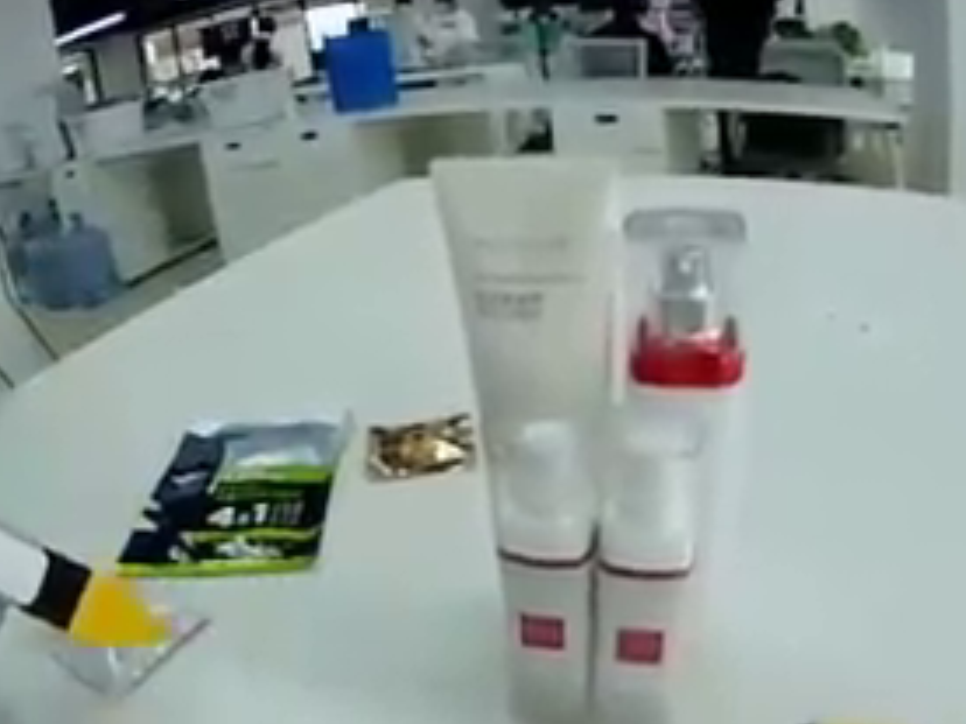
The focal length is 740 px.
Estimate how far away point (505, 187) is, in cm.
21.5
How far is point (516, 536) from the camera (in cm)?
20.9
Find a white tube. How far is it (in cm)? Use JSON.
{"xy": [530, 222], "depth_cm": 21.6}
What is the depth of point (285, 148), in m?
2.782
